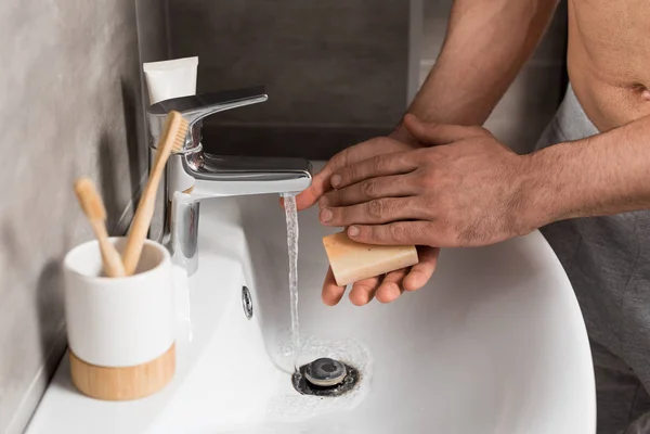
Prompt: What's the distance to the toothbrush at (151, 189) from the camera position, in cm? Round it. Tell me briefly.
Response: Looks like 94 centimeters.

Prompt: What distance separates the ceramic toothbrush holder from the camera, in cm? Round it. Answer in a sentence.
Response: I'd say 91 centimeters.

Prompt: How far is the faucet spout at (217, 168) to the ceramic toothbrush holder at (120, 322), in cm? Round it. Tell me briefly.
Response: Just about 20 centimeters.

